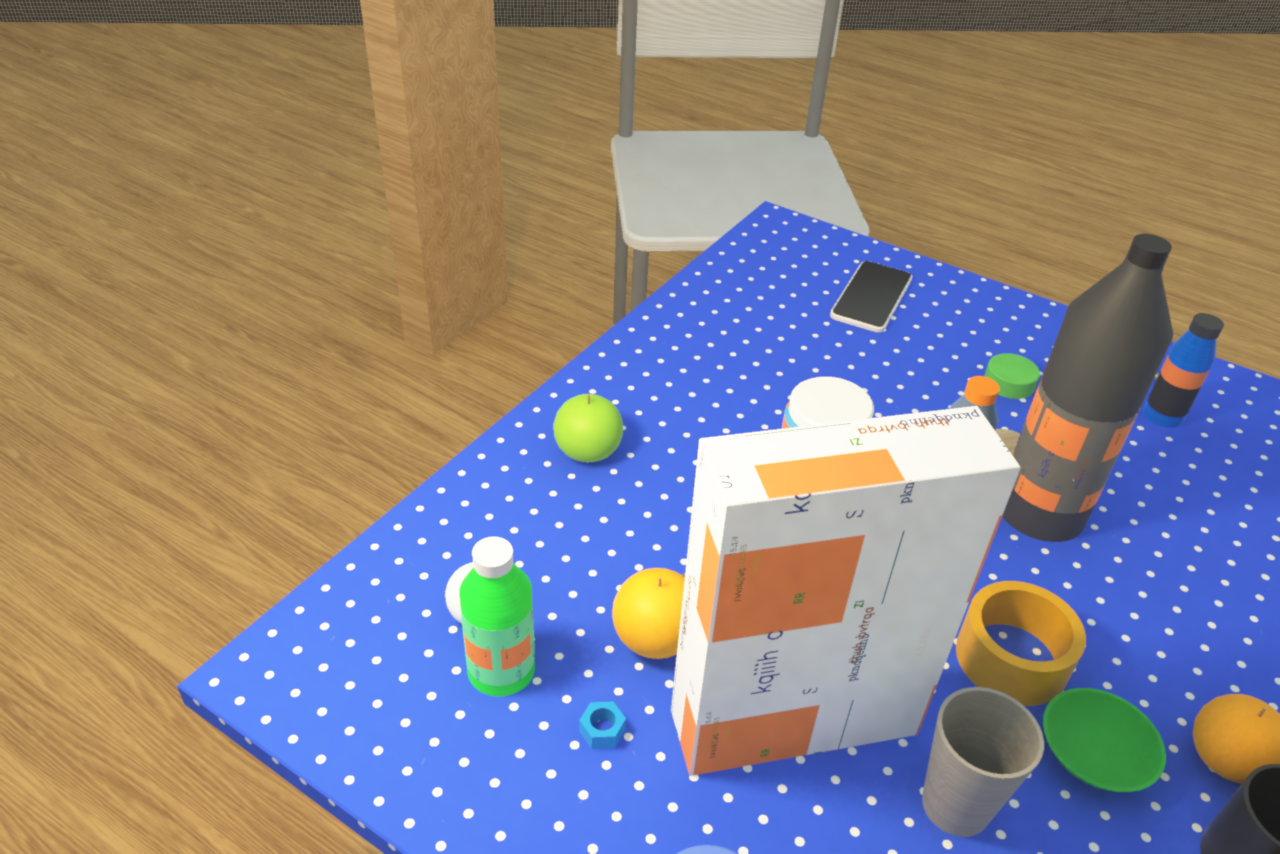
Input: What's the as-the-crow-flies distance from the bottle at (1091, 394) to the cup at (985, 745), in centimetres?
Output: About 32.1 cm, straight-line.
Input: What's the as-the-crow-flies distance from the spot at pixel (708, 674) to the spot at pixel (286, 846), in centimetres?
Output: About 97.5 cm, straight-line.
Input: What's the as-the-crow-flies distance from the spot at pixel (1124, 146) to the spot at pixel (983, 30), in centimetres?
Output: About 94.2 cm, straight-line.
Input: What's the as-the-crow-flies distance from the spot at pixel (1116, 342) to the spot at pixel (1092, 491), in centimetres?
Output: About 17.4 cm, straight-line.
Input: Work out how far the bottle at (1091, 394) is from the camera's viewpoint. I need it in centimetres.
Output: It's roughly 91.1 cm from the lens.
Input: Of the cup at (985, 745) and the spot at pixel (740, 450), which is a longer way from the camera?
Output: That would be the cup at (985, 745).
Input: From the viewpoint of this shot, is the spot at pixel (286, 846) under 300 cm away? True or false?
Output: True.
Input: The spot at pixel (983, 30) is how far from the camera, in centimetres?
Output: It's about 388.9 cm away.
